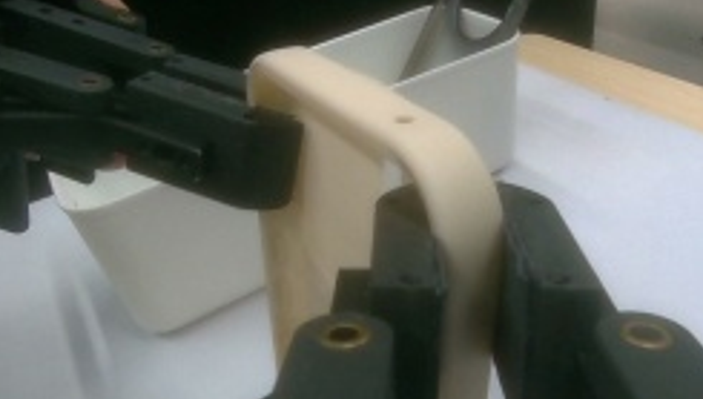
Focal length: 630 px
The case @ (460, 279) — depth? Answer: 8.5 cm.
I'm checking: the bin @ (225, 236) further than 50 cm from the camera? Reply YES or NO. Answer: NO.
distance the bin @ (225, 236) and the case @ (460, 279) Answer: 26.3 cm.
